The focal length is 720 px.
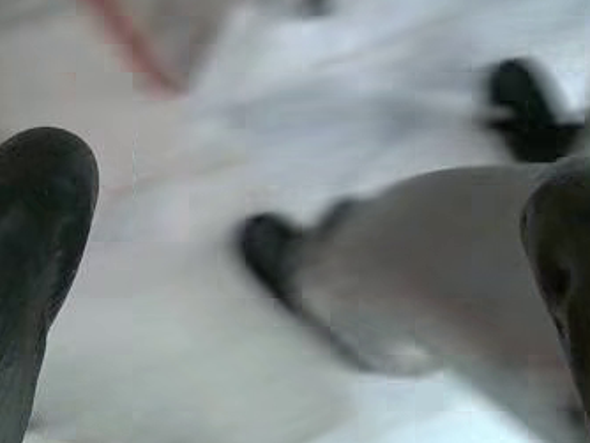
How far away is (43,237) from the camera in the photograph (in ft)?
0.26

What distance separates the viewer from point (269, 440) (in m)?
0.73

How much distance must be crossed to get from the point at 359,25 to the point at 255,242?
9.95 inches

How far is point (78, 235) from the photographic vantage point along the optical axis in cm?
9.2

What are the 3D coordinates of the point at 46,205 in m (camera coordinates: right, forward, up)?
(-0.029, 0.080, 0.002)

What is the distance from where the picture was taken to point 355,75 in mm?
738

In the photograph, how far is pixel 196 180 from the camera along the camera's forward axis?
0.72 metres

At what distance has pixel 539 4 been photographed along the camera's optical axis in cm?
77.4

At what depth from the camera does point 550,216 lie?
0.321 feet

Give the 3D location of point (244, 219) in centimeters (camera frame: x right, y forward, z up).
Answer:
(-5.2, 72.5, 0.3)

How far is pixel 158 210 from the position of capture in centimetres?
72.0

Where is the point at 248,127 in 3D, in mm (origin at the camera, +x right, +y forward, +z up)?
(-48, 722, 96)

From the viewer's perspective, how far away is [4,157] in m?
0.09

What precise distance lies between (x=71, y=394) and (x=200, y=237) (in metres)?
0.20
